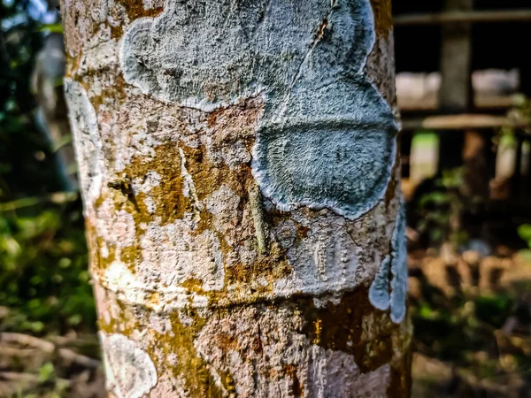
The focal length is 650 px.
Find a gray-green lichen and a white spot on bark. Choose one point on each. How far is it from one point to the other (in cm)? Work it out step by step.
Gray-green lichen: pixel (396, 276), depth ≈ 32.6 cm
White spot on bark: pixel (85, 141), depth ≈ 30.9 cm
Offset across the image ≈ 16.4 cm
Depth offset = 32.6 − 30.9 = 1.7 cm
Total distance = √(offset across the image² + depth offset²) = √(16.4² + 1.7²) = 16.5 cm
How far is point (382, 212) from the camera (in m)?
0.32
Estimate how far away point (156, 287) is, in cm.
29.5
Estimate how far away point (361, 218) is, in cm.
30.4
